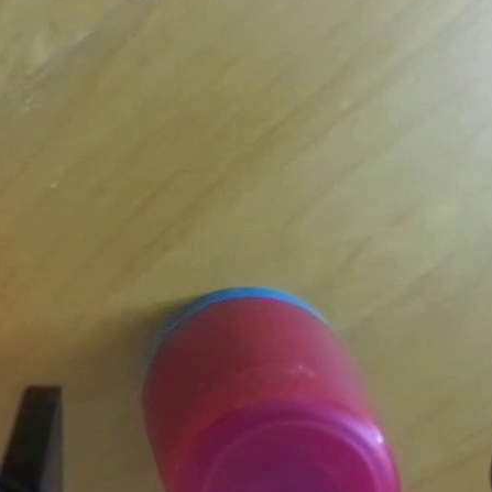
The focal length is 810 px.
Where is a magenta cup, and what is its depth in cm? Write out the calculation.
Pixel: (275, 460)
Edge pixels: (162, 481), (370, 406)
Apparent span = √((370 − 162)² + (481 − 406)²) = 221 px
Physical span ≈ 5.7 cm
Distance from the camera = focal length × physical span / apparent span = 810 × 5.7 / 221 = 20.9 cm
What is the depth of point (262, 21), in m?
0.27
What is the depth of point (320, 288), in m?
0.29
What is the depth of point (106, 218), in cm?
28.9
